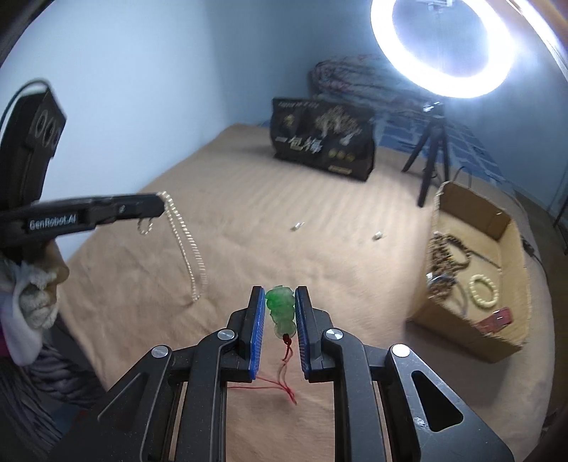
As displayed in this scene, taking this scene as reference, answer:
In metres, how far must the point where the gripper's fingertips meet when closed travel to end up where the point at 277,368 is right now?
0.119

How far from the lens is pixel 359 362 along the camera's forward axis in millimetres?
60

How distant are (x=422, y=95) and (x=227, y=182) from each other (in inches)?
41.06

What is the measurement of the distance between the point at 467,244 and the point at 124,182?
729 millimetres

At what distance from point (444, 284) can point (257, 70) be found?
88.1 centimetres

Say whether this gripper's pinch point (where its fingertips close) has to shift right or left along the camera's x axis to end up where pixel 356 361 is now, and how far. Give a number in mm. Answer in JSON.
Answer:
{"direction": "right", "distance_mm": 24}

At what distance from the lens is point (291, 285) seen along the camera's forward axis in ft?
0.860

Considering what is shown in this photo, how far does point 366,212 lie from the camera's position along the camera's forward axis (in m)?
0.345

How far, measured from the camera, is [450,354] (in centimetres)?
16.6

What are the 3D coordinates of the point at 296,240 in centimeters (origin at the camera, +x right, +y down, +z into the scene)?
(2.4, 0.5, 31.6)

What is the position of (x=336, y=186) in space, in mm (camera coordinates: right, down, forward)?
(110, -97, 404)

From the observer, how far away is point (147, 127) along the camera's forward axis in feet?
1.407

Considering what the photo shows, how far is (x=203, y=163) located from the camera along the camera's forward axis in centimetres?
52.3

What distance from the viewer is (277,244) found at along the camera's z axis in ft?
1.026

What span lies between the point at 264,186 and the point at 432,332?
376mm

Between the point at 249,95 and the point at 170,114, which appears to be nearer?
the point at 170,114

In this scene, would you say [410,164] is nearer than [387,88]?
Yes

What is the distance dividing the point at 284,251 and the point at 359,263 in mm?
103

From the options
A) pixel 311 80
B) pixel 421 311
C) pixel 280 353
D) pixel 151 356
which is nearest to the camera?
pixel 151 356

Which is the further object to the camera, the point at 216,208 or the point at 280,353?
the point at 216,208

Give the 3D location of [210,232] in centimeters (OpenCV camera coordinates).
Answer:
(-11.3, -0.6, 34.3)

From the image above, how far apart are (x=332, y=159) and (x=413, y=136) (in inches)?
19.63

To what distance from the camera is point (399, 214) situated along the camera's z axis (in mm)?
335

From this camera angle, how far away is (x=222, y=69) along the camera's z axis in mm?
534

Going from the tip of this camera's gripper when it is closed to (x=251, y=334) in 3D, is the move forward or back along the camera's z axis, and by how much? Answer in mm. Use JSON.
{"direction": "back", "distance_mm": 50}

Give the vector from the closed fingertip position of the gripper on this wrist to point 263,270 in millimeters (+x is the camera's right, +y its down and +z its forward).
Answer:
(-23, 8, 154)

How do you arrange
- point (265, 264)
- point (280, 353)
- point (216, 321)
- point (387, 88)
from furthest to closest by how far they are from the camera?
point (387, 88), point (265, 264), point (216, 321), point (280, 353)
